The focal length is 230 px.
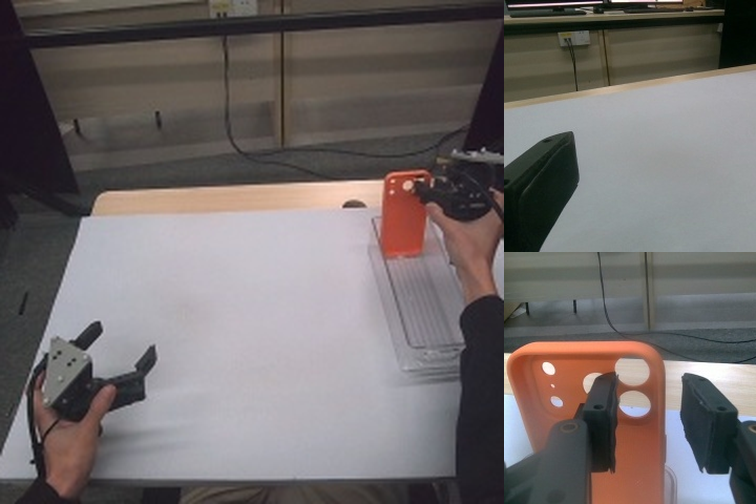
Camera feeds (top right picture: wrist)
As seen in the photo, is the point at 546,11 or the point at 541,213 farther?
the point at 546,11

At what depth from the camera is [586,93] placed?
0.507 meters

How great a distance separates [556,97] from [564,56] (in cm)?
98.7

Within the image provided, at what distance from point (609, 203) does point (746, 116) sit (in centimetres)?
23.9

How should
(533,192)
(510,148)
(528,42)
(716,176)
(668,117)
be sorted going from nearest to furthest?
(533,192), (716,176), (510,148), (668,117), (528,42)

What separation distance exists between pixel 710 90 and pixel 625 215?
30.7 cm

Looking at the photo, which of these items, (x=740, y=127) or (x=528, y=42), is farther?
(x=528, y=42)

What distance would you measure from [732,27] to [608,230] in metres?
1.469

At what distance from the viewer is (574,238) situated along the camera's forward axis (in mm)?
180

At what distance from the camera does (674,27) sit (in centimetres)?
156.2

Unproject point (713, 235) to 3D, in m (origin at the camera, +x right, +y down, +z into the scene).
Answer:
(0.064, 0.084, 0.167)

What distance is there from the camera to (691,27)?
1.604 metres

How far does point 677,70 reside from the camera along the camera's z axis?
5.696ft

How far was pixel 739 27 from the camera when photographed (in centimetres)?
131.6

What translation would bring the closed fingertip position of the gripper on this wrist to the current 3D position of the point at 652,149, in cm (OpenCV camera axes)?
(0.3, 2.1, 15.9)

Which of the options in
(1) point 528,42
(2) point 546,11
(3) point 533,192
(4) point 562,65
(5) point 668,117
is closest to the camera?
(3) point 533,192

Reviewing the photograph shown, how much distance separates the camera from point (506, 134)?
329 millimetres

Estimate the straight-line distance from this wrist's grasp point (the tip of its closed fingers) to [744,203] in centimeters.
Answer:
12.5

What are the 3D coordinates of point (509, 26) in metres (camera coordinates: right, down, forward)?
(-0.602, -0.504, 1.238)

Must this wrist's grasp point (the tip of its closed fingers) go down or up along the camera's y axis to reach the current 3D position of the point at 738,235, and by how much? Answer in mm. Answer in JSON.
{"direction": "down", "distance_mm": 77}

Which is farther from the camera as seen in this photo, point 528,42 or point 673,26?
point 673,26

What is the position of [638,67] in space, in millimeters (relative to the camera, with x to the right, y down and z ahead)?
(68, -413, 1619)

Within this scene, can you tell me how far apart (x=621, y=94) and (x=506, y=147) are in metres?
0.200

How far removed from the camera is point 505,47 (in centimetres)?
127.9

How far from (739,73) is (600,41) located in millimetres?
1113

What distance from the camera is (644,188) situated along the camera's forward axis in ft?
0.714

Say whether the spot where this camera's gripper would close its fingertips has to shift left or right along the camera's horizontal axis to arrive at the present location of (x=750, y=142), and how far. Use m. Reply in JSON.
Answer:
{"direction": "right", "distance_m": 0.124}
